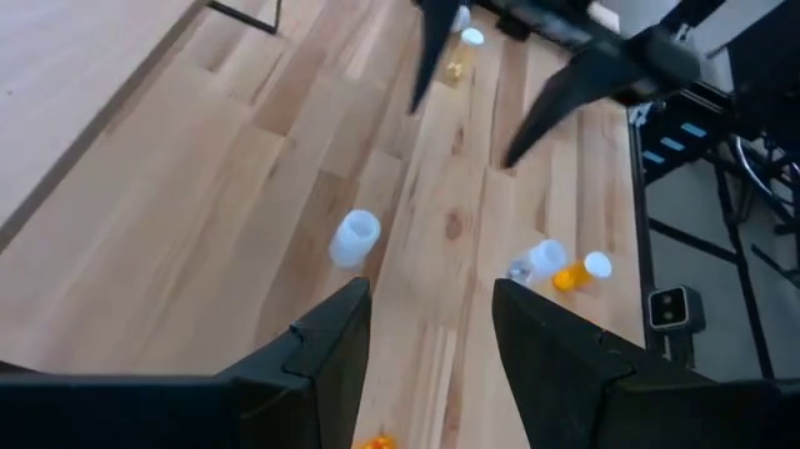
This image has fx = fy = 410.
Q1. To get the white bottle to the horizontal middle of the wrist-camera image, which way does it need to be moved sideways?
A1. left

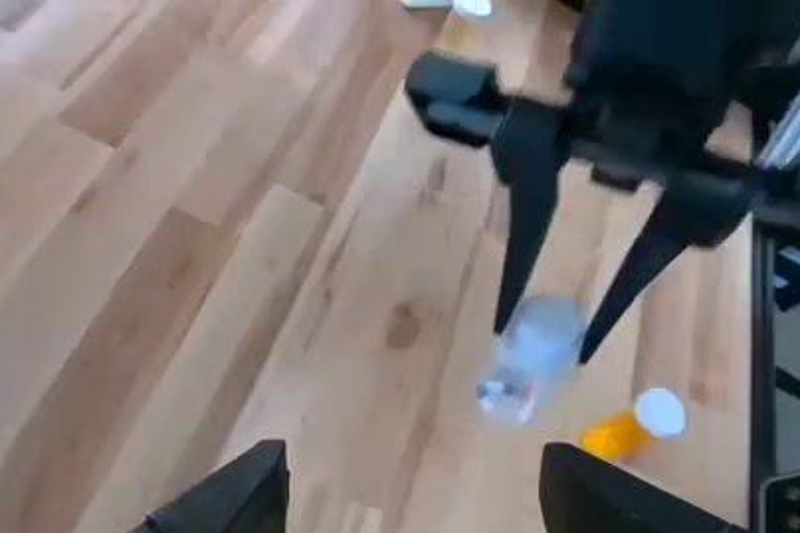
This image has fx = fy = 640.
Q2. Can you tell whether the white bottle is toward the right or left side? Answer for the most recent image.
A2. right

